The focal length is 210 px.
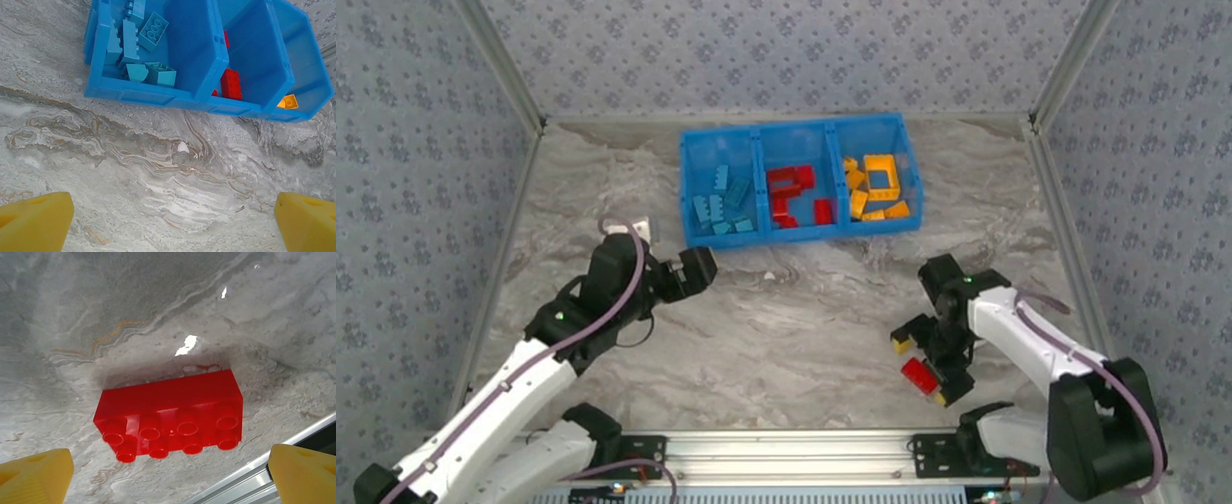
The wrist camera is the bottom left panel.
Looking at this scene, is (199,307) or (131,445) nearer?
(199,307)

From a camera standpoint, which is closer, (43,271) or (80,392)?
(43,271)

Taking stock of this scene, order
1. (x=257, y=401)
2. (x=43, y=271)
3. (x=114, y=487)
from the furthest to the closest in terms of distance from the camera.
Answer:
(x=114, y=487), (x=257, y=401), (x=43, y=271)

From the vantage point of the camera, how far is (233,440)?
9.3cm

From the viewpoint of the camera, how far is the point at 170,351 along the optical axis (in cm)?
8.8

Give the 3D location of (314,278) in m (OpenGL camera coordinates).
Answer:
(0.051, 0.035, -0.071)

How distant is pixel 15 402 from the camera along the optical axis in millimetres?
106

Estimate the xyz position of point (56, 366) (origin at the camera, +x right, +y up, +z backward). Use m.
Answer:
(-0.051, 0.005, -0.092)

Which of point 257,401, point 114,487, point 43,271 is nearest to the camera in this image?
point 43,271

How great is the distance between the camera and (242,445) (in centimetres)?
13.5

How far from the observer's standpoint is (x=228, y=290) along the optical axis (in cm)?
7.3

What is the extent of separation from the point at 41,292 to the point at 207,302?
0.194 feet

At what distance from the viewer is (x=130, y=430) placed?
0.093 m

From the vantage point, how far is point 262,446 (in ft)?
0.448

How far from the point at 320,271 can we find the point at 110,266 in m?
0.071

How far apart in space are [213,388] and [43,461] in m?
0.073

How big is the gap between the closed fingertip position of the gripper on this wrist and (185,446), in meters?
0.008

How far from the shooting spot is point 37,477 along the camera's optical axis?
0.071 m

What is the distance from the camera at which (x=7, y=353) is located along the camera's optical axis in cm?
8.7

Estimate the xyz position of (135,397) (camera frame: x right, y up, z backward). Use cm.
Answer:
(-1.5, -0.9, -9.4)

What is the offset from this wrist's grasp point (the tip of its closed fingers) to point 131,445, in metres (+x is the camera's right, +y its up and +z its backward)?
(-0.019, 0.004, -0.003)

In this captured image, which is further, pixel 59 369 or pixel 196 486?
pixel 196 486

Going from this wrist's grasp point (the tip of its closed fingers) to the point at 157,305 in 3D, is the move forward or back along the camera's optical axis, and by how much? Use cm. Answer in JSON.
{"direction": "back", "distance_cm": 1.8}

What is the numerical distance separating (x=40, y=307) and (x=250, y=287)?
77 mm

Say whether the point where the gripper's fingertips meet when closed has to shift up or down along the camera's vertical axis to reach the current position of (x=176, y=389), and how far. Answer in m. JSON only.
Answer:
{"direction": "up", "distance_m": 0.030}

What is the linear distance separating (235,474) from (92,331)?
0.491 feet

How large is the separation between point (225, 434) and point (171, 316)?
0.057 meters
